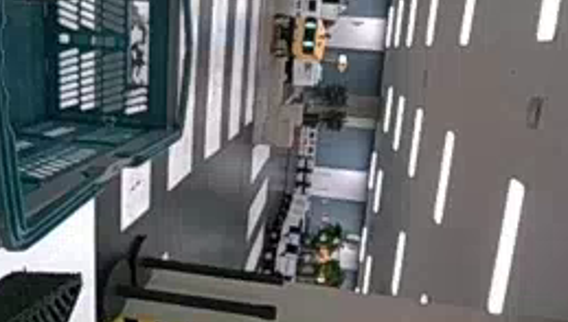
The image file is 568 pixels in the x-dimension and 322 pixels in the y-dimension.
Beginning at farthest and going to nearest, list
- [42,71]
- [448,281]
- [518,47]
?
1. [448,281]
2. [518,47]
3. [42,71]

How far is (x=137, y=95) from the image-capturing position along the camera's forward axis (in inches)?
20.24

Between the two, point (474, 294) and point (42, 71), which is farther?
point (474, 294)

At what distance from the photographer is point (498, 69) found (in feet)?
15.871

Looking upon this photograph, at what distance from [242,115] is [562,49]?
337.9 cm

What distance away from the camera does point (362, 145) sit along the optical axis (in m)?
11.634

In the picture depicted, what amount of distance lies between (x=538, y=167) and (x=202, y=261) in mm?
3005

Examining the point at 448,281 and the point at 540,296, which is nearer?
the point at 540,296

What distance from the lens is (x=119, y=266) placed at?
254.0cm

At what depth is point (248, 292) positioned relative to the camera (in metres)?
3.130

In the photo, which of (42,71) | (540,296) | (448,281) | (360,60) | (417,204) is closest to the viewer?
(42,71)

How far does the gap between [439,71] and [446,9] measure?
0.956 meters

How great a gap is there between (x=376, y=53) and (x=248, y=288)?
30.299 ft

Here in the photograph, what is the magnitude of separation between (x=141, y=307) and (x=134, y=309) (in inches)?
1.47

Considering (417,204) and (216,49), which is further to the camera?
(417,204)

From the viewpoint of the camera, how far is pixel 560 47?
3604 millimetres

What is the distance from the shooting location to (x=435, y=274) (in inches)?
253.17

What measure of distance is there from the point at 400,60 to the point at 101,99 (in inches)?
417.12

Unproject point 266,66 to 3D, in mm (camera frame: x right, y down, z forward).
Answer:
(-263, -1366, 6818)

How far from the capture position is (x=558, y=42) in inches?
143.18

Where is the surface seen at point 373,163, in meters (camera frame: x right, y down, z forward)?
(2.110, 0.042, 11.449)

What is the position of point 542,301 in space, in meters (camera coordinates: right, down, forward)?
(1.821, 0.990, 3.496)

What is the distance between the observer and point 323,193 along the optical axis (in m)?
11.992
